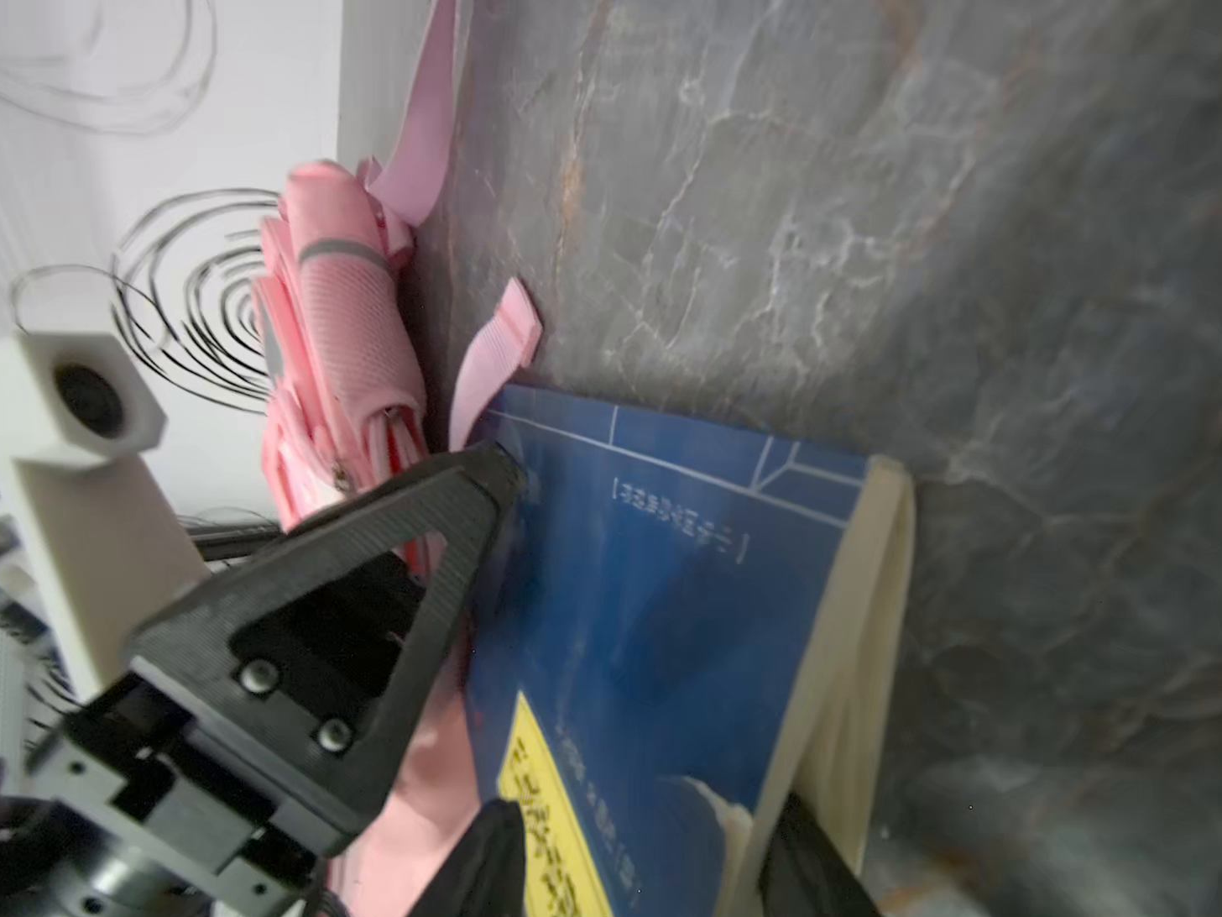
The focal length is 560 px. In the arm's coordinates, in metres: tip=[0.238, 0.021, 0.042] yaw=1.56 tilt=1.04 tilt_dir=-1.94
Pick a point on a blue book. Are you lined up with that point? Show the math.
Blue book: pixel (657, 630)
Going straight down, the gripper lands at: (654, 810)
Error right in the image: about -0.011 m
Error up in the image: about 0.026 m
Image right, in the arm's axes = (cos(yaw), sin(yaw)) = (cos(1.56), sin(1.56)) = (0.011, 1.000)
Image up, in the arm's axes = (-sin(yaw), cos(yaw)) = (-1.000, 0.011)
Move = error right * image right + error up * image up = -0.011 * (0.011, 1.000) + 0.026 * (-1.000, 0.011) = (-0.026, -0.011) m
Target = tip + move = (0.238, 0.021) + (-0.026, -0.011) = (0.212, 0.010) m
Distance to move = sqrt((-0.026)^2 + (-0.011)^2) = 0.028 m
Lined up (within 0.02 m)? 0.028 >= 0.02, so no
